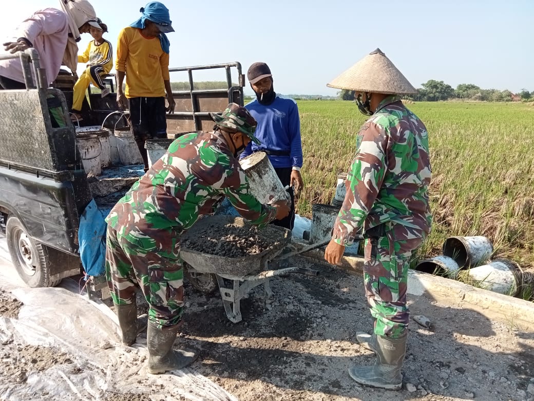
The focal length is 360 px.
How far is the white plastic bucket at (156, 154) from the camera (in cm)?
364.5
